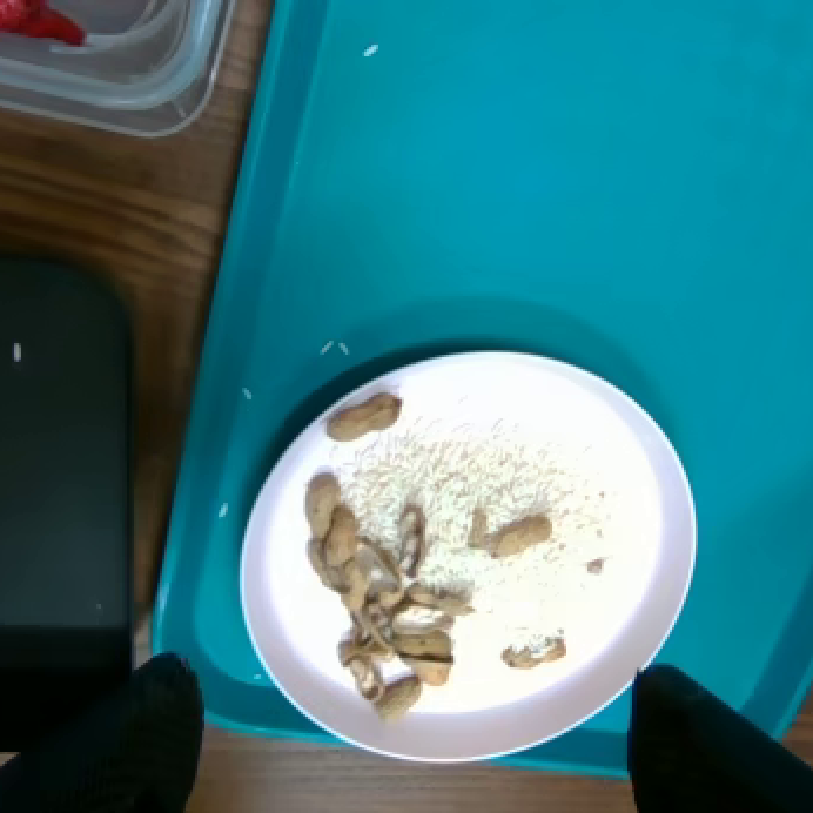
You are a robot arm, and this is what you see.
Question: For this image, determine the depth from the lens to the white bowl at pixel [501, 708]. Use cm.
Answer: The camera is 35.0 centimetres from the white bowl at pixel [501, 708].

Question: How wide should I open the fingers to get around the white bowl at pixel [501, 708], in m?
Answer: That'd be about 0.191 metres.

